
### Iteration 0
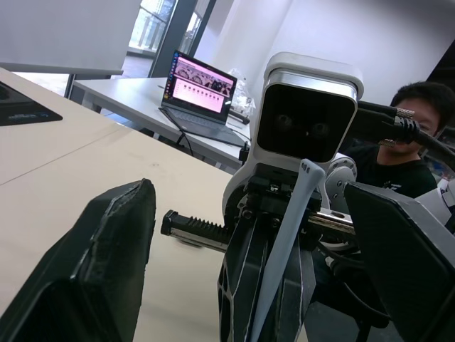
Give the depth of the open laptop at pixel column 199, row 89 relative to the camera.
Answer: 1244 mm
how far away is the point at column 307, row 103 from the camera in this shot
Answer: 118 mm

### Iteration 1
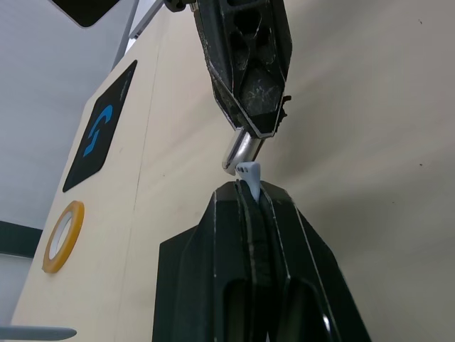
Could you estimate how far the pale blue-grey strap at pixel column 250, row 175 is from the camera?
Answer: 81 mm
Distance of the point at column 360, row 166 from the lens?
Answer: 139 mm
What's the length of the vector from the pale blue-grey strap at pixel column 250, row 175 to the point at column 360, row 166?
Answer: 82 mm
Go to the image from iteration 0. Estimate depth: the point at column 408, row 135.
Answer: 131 mm

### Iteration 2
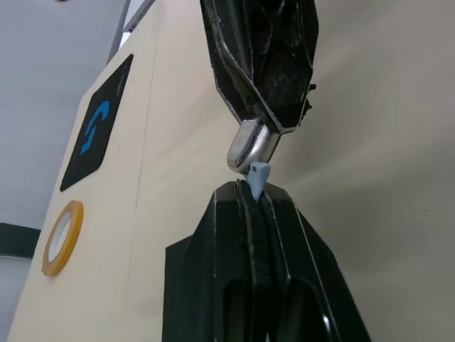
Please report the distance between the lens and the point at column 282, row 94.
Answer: 77 mm
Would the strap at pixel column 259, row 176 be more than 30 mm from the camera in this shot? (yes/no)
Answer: Yes
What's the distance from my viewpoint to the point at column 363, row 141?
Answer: 139 mm
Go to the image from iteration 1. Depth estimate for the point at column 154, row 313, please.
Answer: 214 mm
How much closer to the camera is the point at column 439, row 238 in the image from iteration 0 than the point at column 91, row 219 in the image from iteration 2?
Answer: 328 mm

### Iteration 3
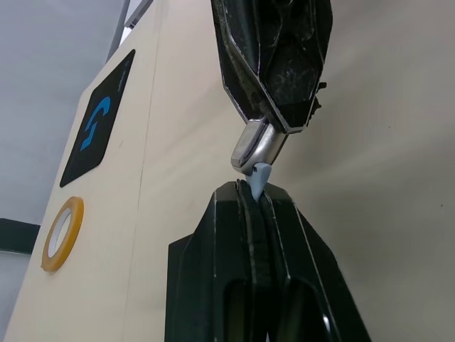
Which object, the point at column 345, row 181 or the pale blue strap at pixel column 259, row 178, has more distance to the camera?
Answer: The point at column 345, row 181
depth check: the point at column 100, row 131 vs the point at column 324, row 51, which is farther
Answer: The point at column 100, row 131

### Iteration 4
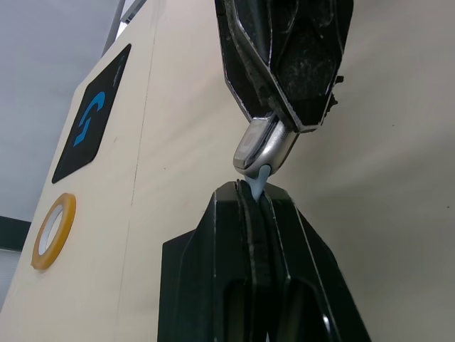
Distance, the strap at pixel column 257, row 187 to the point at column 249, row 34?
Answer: 38 mm
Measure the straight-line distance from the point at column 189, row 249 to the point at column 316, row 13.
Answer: 62 mm
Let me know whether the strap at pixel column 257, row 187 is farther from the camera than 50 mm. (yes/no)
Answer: Yes
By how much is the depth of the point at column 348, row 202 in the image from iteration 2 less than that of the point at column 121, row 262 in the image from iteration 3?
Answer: 149 mm
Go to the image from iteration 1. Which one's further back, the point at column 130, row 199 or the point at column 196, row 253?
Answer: The point at column 130, row 199
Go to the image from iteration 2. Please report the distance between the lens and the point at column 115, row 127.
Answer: 464 mm
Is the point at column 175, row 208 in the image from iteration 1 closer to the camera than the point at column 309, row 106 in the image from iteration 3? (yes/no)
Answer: No
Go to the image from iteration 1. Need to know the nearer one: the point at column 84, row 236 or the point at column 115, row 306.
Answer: The point at column 115, row 306
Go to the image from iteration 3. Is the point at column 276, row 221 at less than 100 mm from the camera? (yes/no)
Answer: Yes
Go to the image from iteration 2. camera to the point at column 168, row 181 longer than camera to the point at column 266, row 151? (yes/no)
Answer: Yes
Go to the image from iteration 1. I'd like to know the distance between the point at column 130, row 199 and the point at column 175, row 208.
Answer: 101 mm
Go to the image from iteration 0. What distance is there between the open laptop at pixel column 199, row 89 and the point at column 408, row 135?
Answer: 1184 mm
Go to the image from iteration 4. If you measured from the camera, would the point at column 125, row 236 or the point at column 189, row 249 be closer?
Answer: The point at column 189, row 249
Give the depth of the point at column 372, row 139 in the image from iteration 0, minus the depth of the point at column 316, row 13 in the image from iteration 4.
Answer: 71 mm
